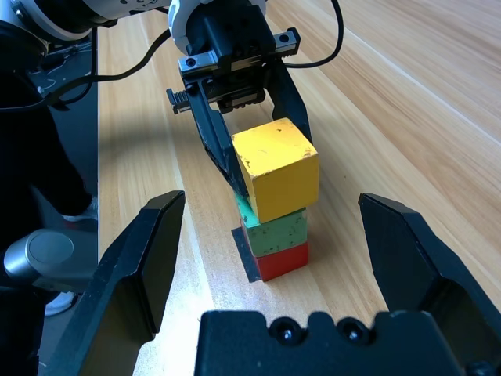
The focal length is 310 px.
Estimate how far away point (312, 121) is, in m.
0.35
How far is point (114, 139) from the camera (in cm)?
38.6
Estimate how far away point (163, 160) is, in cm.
34.7
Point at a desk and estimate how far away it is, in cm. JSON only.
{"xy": [352, 133], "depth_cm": 33.0}
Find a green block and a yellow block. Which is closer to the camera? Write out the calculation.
Green block: pixel (273, 232), depth ≈ 19.9 cm
Yellow block: pixel (282, 183), depth ≈ 17.1 cm
Compare the depths: 17.1 < 19.9
Closer to the camera: yellow block
